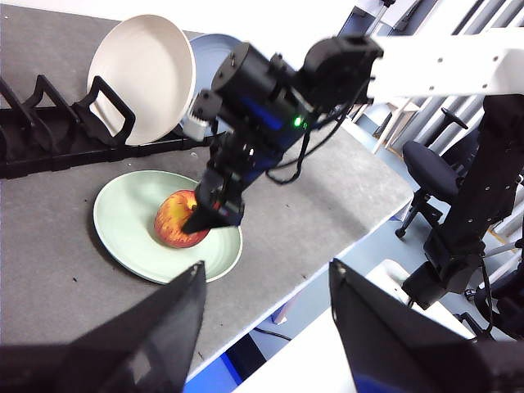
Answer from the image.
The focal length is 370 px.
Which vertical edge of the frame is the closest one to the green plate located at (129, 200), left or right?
Left.

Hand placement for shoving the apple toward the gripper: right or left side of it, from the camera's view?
Left.

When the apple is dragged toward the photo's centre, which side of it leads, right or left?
Right.

